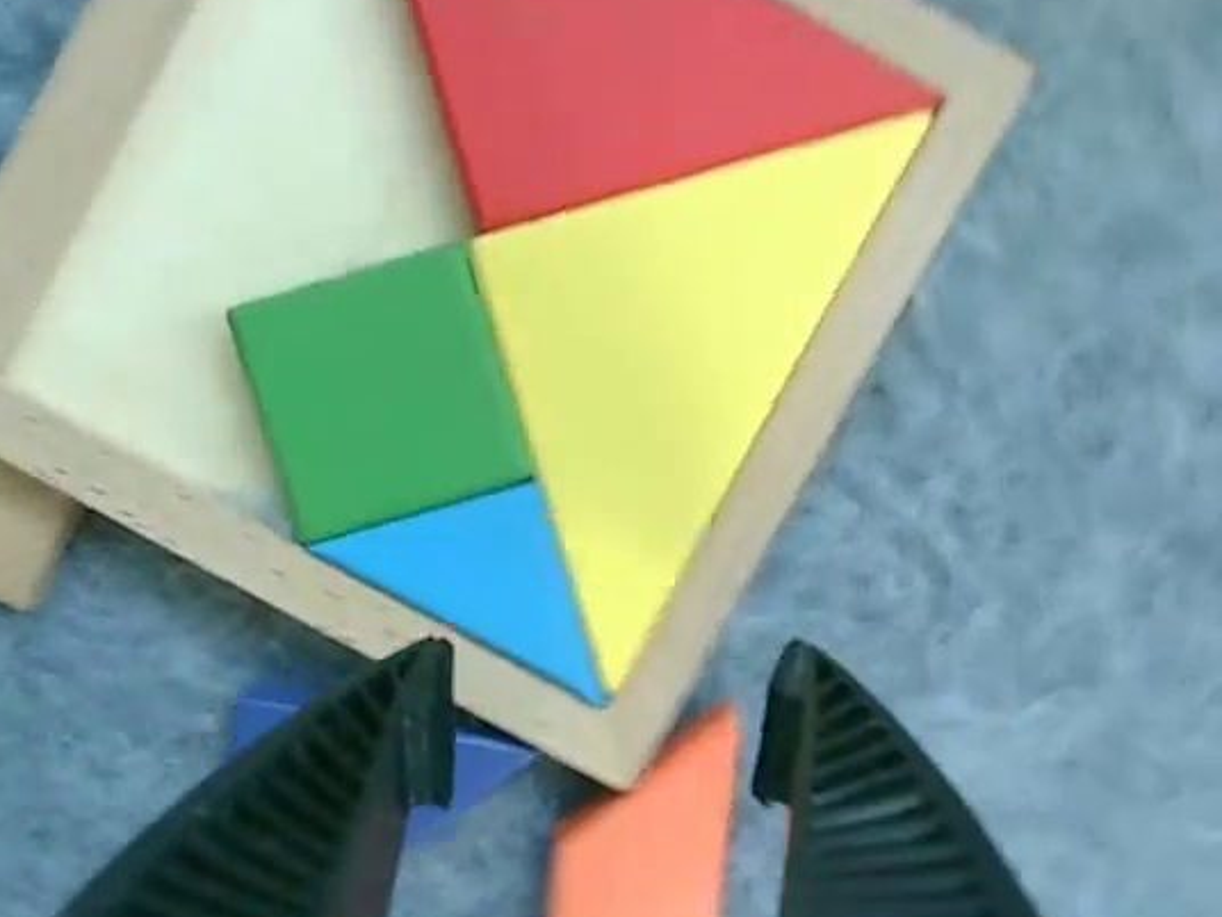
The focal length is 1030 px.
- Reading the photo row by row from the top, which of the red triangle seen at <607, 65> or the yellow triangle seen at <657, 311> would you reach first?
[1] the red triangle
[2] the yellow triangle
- 1
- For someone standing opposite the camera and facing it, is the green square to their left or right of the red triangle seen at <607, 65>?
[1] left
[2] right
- 2
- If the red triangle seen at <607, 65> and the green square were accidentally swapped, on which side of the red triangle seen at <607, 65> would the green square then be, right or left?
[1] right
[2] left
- 1
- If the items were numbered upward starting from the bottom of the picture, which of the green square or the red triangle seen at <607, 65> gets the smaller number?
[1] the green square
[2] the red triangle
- 1
